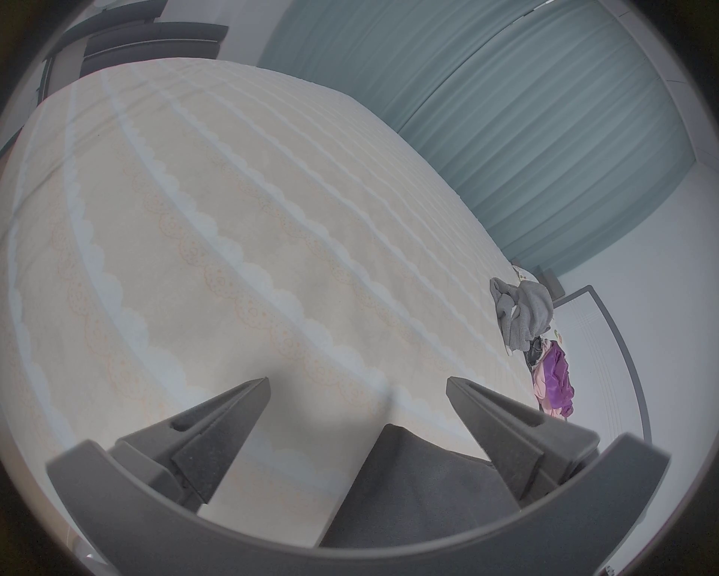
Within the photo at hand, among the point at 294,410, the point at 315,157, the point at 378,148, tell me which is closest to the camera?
the point at 294,410

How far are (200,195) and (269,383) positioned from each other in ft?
0.494

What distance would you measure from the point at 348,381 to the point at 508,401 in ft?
0.323

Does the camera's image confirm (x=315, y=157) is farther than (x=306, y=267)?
Yes

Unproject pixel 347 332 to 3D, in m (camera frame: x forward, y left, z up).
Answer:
(0.146, 0.009, -0.033)

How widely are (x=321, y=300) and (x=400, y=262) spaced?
0.125 metres

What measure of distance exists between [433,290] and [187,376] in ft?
0.853

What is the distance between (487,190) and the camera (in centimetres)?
113.0

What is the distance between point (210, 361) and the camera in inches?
3.34

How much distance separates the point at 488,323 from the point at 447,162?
1308 millimetres

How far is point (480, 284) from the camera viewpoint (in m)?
0.398

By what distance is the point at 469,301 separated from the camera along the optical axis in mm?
314

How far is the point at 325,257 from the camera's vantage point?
0.549 feet

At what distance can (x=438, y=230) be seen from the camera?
1.264 feet

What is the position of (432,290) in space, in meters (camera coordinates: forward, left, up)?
(0.250, -0.098, -0.003)

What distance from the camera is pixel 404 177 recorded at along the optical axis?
44.0 cm

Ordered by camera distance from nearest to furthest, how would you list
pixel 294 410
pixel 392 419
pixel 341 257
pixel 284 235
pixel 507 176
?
pixel 294 410 < pixel 392 419 < pixel 284 235 < pixel 341 257 < pixel 507 176

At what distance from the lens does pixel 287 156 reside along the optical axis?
205 millimetres

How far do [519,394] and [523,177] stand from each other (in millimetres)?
1415

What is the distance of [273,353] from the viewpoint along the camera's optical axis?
108mm

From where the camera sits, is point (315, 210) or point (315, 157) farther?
point (315, 157)

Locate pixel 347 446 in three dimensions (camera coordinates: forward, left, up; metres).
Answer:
(0.104, 0.007, -0.102)

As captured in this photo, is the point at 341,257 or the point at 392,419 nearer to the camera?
the point at 392,419
